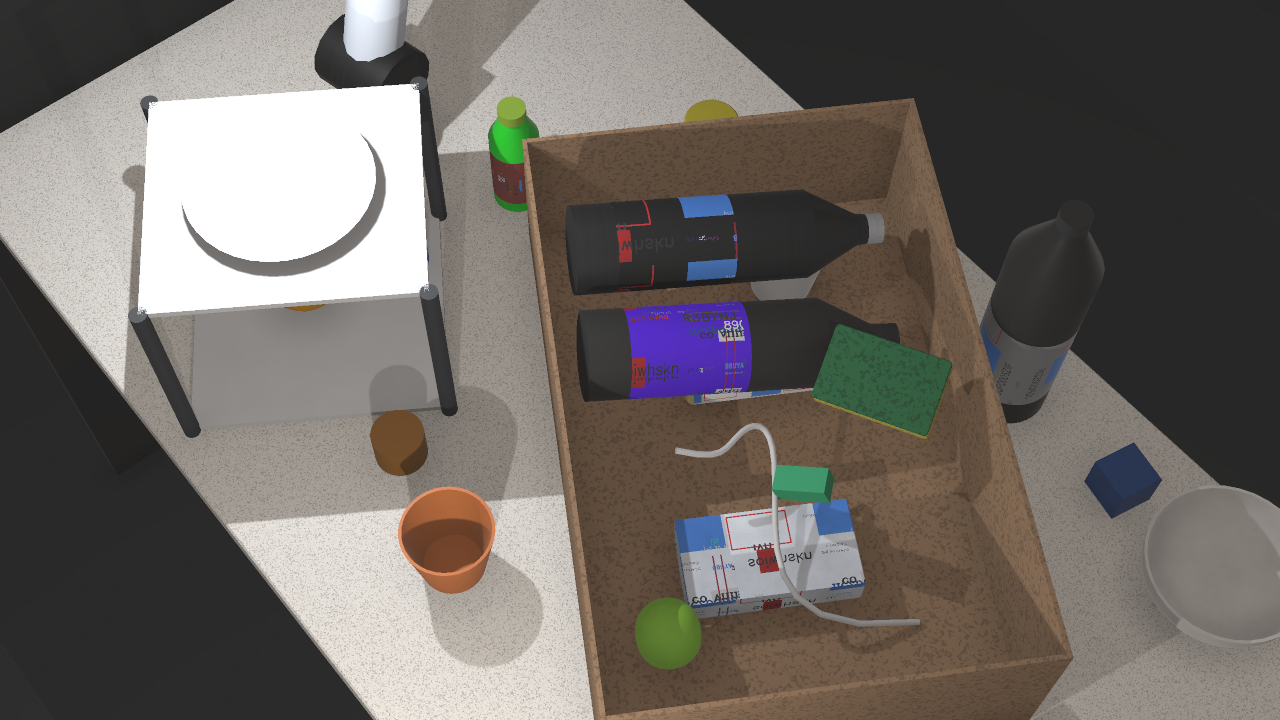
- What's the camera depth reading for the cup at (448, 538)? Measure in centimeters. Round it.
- From the lens, the cup at (448, 538) is about 162 cm away.
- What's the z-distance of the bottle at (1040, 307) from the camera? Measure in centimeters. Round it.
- The bottle at (1040, 307) is at a depth of 150 cm.
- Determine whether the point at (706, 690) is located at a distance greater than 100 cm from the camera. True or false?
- True
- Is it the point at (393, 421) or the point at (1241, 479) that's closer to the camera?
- Of the point at (393, 421) and the point at (1241, 479), the shallower in depth is the point at (393, 421).
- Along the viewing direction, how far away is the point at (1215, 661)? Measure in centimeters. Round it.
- The camera sees the point at (1215, 661) at a depth of 157 cm.
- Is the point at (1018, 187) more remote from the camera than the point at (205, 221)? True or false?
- True
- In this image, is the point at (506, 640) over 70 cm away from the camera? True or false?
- True
